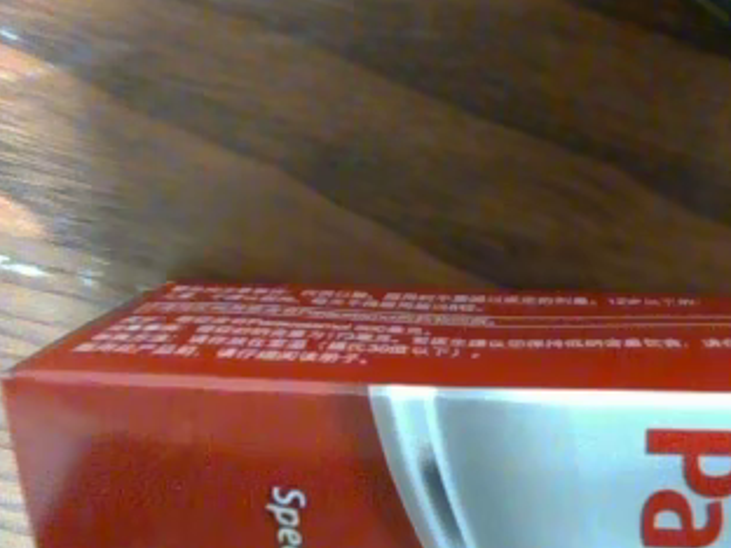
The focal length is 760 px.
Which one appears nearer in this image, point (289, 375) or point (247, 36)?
point (289, 375)

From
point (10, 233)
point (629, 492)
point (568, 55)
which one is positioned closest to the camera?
point (629, 492)

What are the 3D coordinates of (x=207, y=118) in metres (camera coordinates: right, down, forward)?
(-0.017, -0.018, 0.091)

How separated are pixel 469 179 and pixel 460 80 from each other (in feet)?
0.035

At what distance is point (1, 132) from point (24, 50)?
0.010m

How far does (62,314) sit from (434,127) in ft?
0.172

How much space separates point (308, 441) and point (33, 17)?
6.0cm

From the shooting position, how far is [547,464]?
0.060 metres

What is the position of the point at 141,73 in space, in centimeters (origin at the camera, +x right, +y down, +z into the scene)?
(-2.4, -2.2, 9.2)

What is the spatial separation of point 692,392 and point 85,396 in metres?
0.050

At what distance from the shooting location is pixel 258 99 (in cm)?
8.9

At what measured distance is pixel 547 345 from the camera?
6.9cm

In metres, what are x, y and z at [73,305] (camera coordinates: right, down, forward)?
(-0.035, 0.004, 0.102)

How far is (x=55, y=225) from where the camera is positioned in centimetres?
9.9

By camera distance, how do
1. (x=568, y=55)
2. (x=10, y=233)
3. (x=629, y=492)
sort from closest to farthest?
(x=629, y=492) → (x=568, y=55) → (x=10, y=233)

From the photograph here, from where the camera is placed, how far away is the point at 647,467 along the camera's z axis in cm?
5.8

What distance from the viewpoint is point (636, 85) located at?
0.078 metres

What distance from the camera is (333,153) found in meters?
0.088

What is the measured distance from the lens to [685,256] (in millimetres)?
81

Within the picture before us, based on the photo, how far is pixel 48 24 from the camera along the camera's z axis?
9.3cm

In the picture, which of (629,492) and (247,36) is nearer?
(629,492)

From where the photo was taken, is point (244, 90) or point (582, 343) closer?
point (582, 343)
